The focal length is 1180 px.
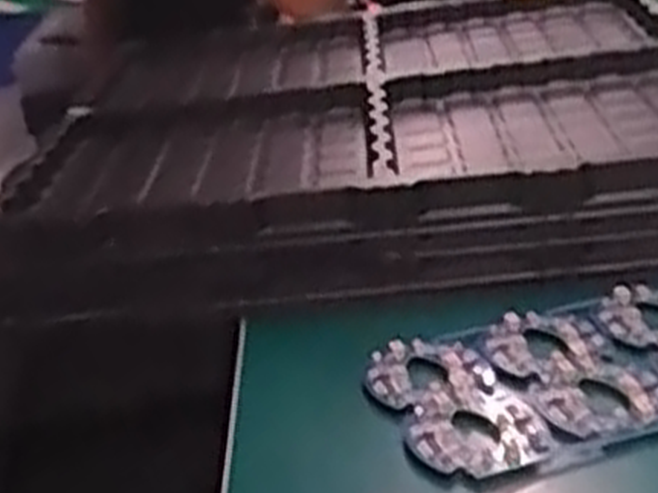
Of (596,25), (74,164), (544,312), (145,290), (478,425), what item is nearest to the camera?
(478,425)

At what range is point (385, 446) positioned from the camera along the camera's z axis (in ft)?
1.95

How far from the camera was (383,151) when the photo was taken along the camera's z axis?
815 millimetres

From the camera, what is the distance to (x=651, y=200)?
729 millimetres

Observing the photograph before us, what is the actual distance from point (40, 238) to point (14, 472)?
559mm

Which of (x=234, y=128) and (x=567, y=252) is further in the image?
(x=234, y=128)

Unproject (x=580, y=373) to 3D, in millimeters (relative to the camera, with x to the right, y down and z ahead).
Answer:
(134, 67, 636)

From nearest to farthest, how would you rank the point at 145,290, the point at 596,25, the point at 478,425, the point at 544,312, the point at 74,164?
the point at 478,425 → the point at 544,312 → the point at 145,290 → the point at 74,164 → the point at 596,25

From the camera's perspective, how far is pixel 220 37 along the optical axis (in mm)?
1314

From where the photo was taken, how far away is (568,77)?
40.15 inches

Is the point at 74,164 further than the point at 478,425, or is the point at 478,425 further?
the point at 74,164

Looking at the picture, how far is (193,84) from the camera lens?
1.18 metres

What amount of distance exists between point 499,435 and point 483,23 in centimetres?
75.8

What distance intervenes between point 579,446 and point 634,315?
0.448 feet

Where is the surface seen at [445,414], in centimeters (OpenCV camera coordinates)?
(5.9, 8.6, 60.6)

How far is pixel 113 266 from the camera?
2.579 ft

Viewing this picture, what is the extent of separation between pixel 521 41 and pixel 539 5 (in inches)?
3.41

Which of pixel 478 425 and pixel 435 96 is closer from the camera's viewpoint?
pixel 478 425

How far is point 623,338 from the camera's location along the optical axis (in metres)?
0.66

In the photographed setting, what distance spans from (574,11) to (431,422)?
30.57 inches

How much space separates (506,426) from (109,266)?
314 millimetres

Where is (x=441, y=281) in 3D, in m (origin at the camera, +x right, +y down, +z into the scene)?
(0.070, 0.022, 0.738)

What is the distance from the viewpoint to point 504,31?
49.01 inches
